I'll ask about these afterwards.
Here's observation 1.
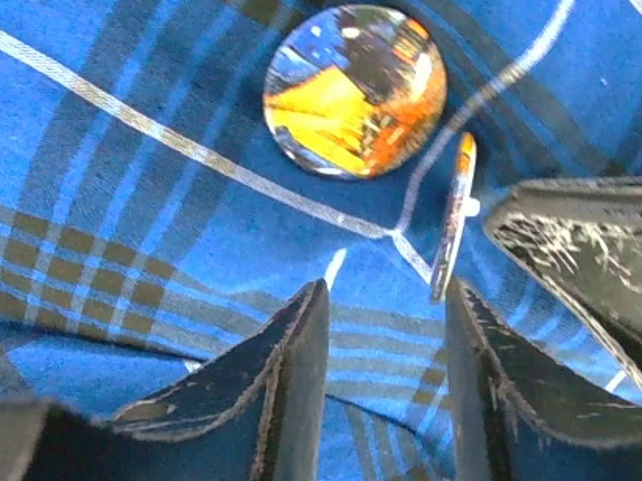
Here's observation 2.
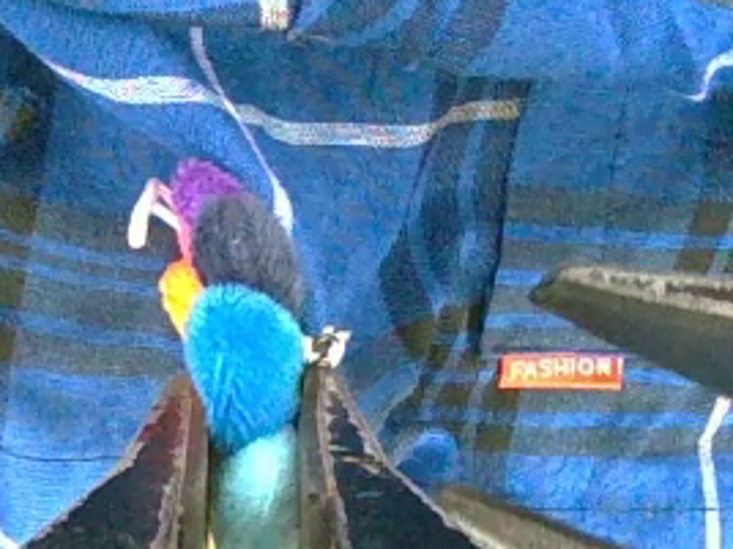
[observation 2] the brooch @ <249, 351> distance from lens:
11.4 cm
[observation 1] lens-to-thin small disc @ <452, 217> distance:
15.0 cm
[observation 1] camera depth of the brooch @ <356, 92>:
13.9 cm
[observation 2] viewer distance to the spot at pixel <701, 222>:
20.0 cm
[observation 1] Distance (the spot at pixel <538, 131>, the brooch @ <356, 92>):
4.9 cm
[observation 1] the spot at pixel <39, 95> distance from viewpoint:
13.0 cm
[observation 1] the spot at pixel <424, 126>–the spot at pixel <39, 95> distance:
8.5 cm
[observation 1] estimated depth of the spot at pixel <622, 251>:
12.0 cm
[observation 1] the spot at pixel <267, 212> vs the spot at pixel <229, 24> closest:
The spot at pixel <229, 24>
